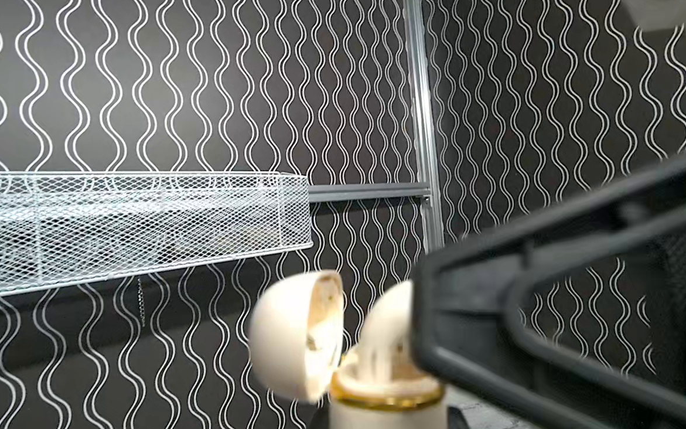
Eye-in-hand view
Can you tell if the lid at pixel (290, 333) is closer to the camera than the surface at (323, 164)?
yes
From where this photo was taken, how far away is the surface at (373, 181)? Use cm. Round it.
It's roughly 91 cm from the lens.
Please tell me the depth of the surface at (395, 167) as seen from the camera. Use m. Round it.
Its depth is about 0.96 m.
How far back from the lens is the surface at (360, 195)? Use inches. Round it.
Around 33 in.
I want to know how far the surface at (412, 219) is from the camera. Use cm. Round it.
Somewhere near 99 cm.
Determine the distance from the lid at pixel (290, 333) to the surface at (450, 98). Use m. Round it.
0.96 m or so.
